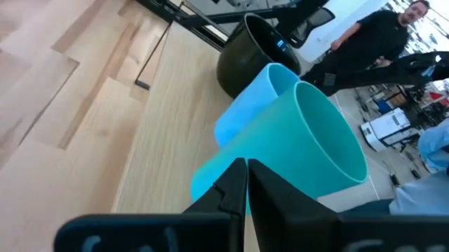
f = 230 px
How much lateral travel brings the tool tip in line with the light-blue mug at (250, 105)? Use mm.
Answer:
12 millimeters to the right.
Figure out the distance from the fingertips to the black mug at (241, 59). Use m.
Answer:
About 0.21 meters.
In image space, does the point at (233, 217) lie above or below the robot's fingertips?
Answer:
Below.
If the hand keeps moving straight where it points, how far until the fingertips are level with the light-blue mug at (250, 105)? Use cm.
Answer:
12 centimeters forward.
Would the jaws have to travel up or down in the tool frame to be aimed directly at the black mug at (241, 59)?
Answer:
Up.
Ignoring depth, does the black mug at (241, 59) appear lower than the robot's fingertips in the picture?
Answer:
No.
